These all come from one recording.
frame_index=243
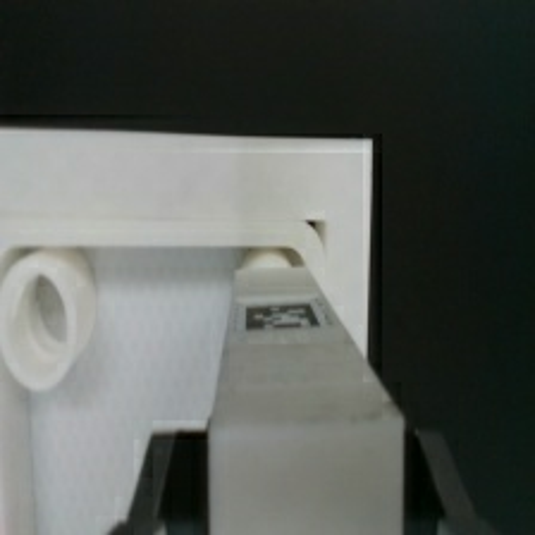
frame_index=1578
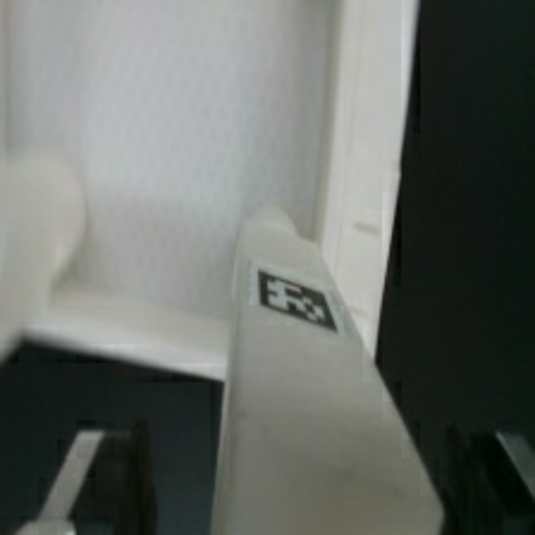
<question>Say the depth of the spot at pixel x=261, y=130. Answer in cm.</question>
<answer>17.5 cm.</answer>
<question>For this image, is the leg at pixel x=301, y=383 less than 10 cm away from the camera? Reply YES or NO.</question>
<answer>YES.</answer>
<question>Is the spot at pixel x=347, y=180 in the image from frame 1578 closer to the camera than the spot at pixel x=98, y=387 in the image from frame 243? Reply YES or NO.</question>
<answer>YES.</answer>
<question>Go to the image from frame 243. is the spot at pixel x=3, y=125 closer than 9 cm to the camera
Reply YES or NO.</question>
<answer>NO.</answer>
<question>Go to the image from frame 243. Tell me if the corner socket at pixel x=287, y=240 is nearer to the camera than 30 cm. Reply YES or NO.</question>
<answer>YES.</answer>
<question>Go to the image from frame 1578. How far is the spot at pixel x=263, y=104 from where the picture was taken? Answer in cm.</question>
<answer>17.4 cm.</answer>
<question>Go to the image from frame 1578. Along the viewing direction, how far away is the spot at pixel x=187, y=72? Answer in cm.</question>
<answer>17.1 cm.</answer>
